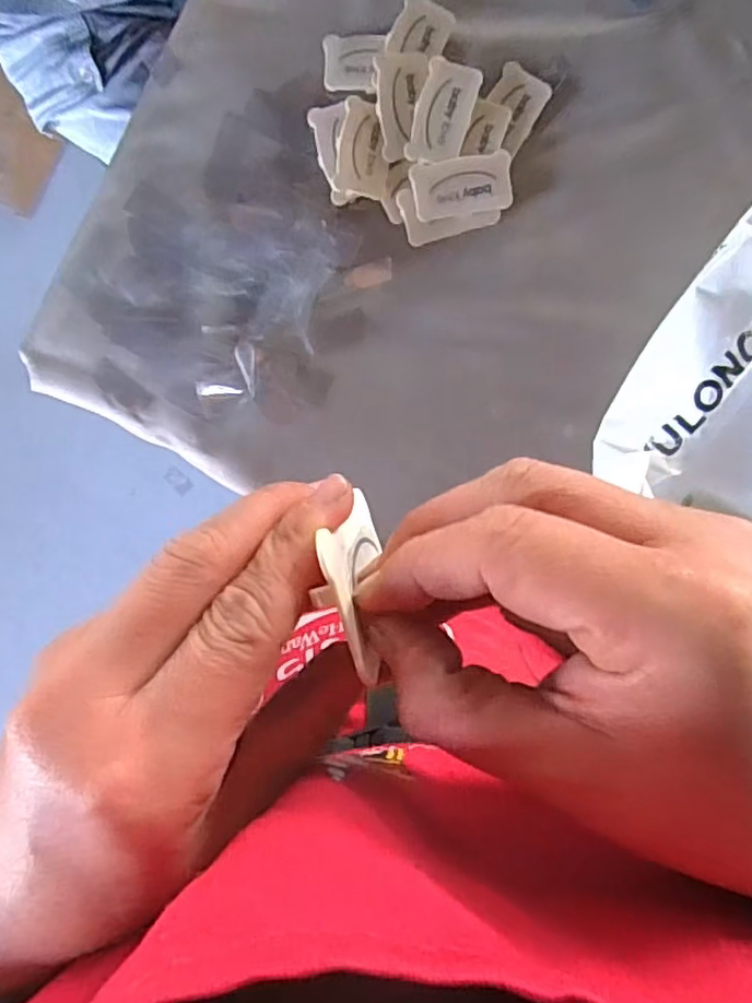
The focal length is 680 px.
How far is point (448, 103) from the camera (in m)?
0.518
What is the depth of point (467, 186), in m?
0.521
